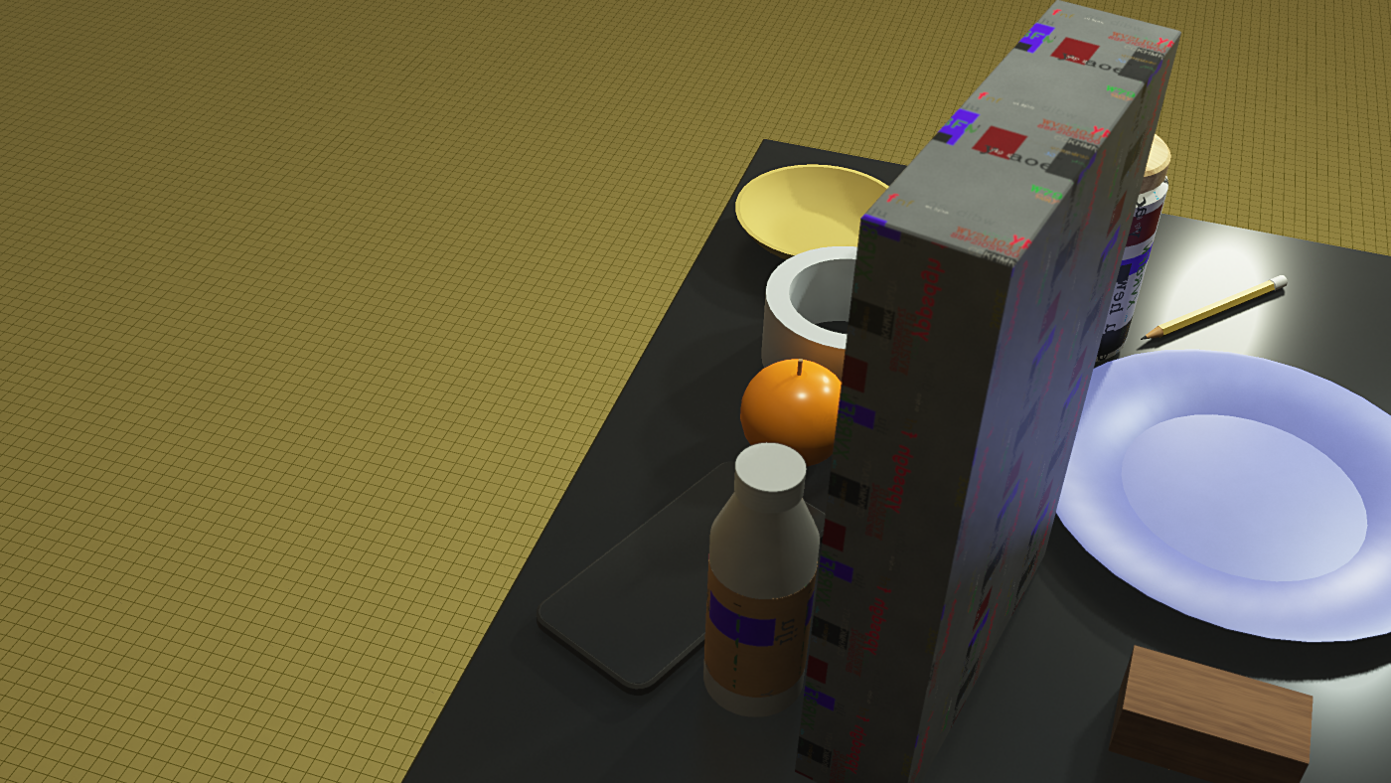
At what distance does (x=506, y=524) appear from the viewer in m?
1.865

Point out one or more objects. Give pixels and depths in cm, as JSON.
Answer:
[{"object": "pencil", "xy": [1217, 307], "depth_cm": 94.2}, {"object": "plate", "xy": [1237, 493], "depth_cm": 81.5}]

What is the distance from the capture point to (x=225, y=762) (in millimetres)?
1581

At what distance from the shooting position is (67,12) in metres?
2.907

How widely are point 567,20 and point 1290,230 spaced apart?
1423mm

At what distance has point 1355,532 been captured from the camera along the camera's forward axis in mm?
794

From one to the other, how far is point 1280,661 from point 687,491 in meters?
0.313

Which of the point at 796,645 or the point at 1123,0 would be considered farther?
the point at 1123,0

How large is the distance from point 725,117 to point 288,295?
0.876 m

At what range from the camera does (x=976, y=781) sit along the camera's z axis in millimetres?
670

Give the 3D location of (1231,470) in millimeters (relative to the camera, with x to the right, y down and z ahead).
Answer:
(303, 45, 829)

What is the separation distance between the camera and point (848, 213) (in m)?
1.017

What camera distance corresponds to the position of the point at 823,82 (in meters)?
2.770

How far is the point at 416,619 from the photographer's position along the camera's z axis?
5.711 feet

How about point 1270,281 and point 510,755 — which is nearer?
point 510,755

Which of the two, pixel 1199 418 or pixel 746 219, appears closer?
pixel 1199 418

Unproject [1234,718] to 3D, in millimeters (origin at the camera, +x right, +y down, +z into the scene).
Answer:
(243, 148, 662)

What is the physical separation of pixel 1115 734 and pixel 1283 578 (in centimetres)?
15.6
